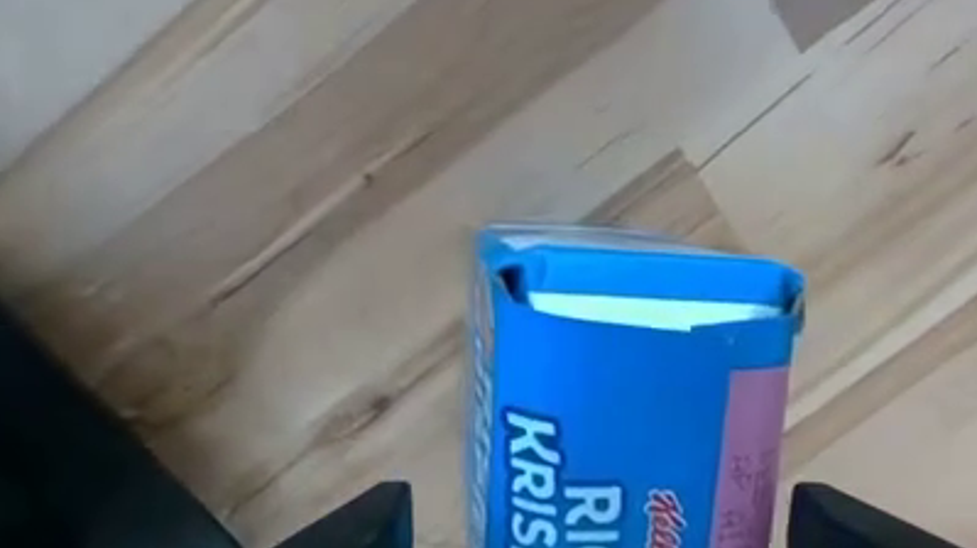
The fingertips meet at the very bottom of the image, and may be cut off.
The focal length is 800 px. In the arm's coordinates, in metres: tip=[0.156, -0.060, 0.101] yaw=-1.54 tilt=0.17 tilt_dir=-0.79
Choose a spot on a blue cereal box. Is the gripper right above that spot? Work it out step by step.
Blue cereal box: at (635, 329)
Spot straight below the gripper: (612, 521)
Gap right in the picture ≈ -0.001 m
Gap up in the picture ≈ 0.029 m
Picture right, in the arm's axes = (cos(yaw), sin(yaw)) = (cos(-1.54), sin(-1.54)) = (0.031, -1.000)
Picture up, in the arm's axes = (-sin(yaw), cos(yaw)) = (1.000, 0.031)
Move = gap right × picture right + gap up × picture up = -0.001 × (0.031, -1.000) + 0.029 × (1.000, 0.031) = (0.029, 0.002) m
Goal = tip + move = (0.156, -0.060) + (0.029, 0.002) = (0.185, -0.058) m
Length of the move = √(0.029² + 0.002²) = 0.029 m
Lined up (within 0.02 m)? 0.029 ≥ 0.02, so no
